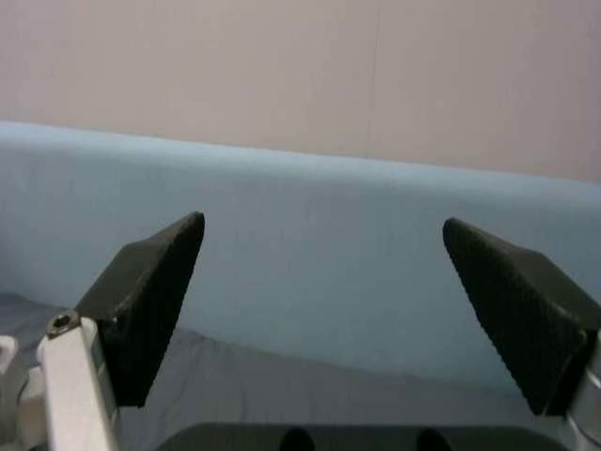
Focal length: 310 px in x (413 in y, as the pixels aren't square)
Operator: Give me the range from the camera to pixel x=267, y=378. In cm, please. A rough figure will do. Leave out the unit.
Robot: 44
Operator: From the camera's point of view, is pixel x=149, y=196 more than 23 cm away? Write 1 for yes and 0 for no.
Robot: 1
Operator: Please give distance of pixel x=346, y=209 from pixel x=149, y=196. In cm, please. A rough figure will do. Leave out the unit.
Robot: 29
Operator: Please report the distance between the lens and pixel x=119, y=63. In cm, please. A rough figure will do. Leave out the unit.
Robot: 52
